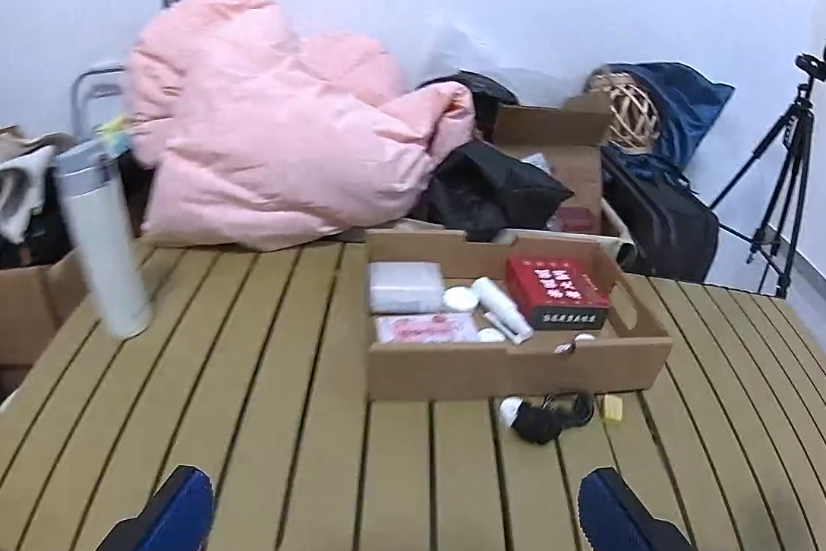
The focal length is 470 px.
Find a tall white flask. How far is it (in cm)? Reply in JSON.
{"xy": [105, 242], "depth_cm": 40.3}
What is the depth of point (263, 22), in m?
0.567
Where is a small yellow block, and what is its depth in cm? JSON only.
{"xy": [612, 411], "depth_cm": 42.6}
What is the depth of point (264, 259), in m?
0.612
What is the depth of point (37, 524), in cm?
29.4
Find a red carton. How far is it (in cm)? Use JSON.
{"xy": [556, 290], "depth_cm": 52.6}
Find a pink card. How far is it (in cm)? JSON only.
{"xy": [420, 327], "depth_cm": 48.7}
